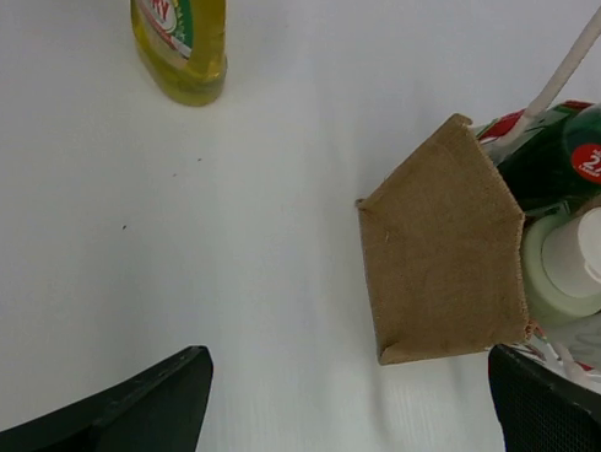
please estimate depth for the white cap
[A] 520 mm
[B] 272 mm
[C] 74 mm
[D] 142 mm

[B] 272 mm

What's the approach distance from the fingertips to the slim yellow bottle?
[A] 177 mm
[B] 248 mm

[B] 248 mm

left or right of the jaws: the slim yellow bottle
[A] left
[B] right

[A] left

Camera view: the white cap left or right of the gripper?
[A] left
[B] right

[B] right

